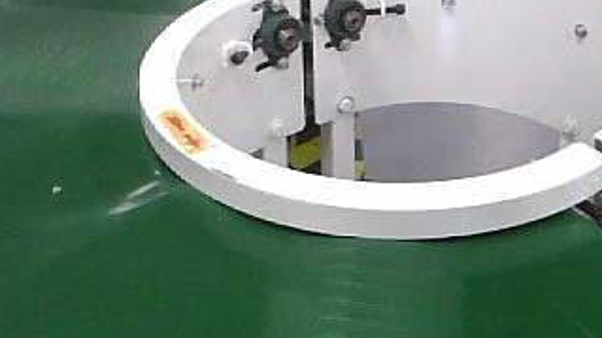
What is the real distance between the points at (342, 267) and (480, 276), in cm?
11.7
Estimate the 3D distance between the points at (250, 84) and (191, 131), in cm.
33.6
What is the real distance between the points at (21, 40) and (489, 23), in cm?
63.9
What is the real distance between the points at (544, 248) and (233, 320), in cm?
27.7
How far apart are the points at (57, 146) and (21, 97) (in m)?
0.129
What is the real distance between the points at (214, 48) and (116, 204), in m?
0.314
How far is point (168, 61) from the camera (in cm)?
105.3
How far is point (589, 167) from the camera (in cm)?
86.3
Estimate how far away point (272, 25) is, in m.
1.220
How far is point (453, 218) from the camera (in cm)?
80.8
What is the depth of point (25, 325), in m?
0.741
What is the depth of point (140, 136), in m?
0.975
